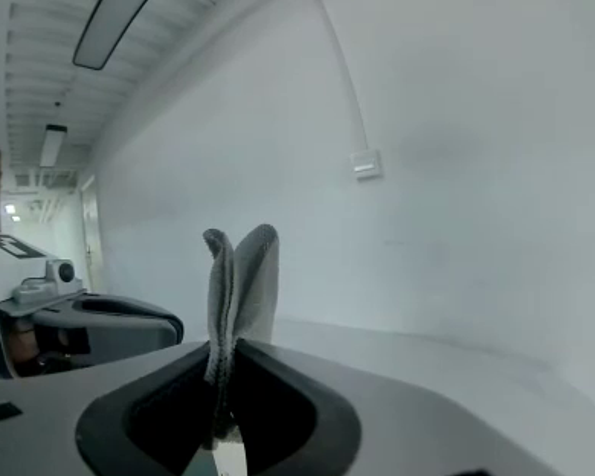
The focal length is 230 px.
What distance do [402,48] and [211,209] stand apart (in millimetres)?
1095

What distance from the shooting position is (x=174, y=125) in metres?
1.224

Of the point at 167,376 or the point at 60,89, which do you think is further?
the point at 60,89

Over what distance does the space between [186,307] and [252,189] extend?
925 millimetres

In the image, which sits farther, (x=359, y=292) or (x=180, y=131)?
(x=180, y=131)

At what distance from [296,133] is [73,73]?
190.2 centimetres

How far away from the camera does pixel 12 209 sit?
2161 millimetres

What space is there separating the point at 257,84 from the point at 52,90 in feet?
6.290

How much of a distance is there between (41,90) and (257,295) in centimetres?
252.6

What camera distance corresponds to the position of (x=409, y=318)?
0.781 m

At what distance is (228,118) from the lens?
1026 mm

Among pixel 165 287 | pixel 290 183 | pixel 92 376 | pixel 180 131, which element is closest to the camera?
pixel 92 376

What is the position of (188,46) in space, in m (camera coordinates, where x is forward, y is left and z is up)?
(1.089, 0.623, 1.254)

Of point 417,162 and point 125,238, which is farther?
point 125,238

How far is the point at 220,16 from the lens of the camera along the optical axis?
947 millimetres

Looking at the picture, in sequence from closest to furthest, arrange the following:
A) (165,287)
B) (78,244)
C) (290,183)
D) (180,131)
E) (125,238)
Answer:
(290,183) < (180,131) < (165,287) < (125,238) < (78,244)

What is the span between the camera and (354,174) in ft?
2.660

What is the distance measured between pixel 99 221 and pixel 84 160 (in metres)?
1.117

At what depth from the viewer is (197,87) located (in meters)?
1.095

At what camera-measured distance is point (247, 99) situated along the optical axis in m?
0.959

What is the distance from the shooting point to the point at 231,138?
1030mm

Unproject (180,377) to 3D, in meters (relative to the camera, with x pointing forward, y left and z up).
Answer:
(0.069, 0.039, -0.052)

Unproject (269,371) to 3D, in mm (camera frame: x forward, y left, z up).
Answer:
(85, 9, -52)
